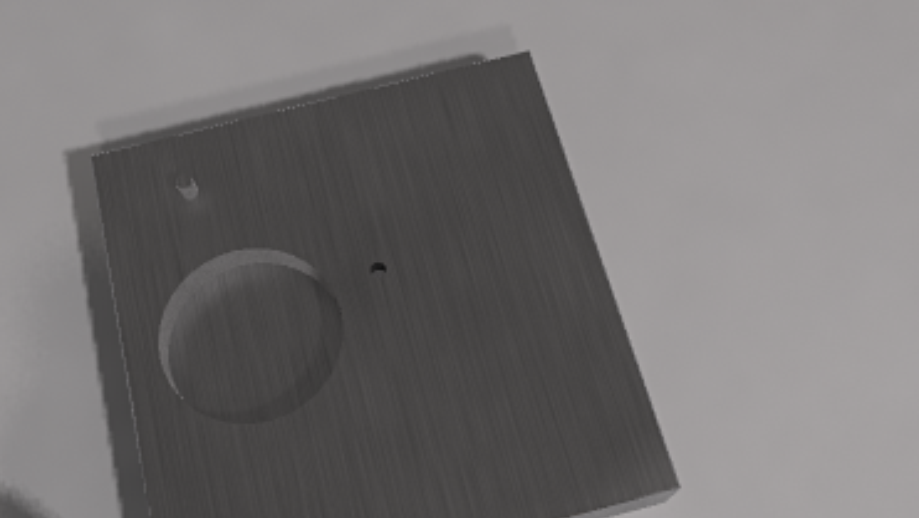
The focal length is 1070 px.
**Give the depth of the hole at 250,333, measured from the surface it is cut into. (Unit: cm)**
1

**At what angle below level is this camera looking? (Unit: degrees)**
67

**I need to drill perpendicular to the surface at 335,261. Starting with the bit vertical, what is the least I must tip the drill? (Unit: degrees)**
1

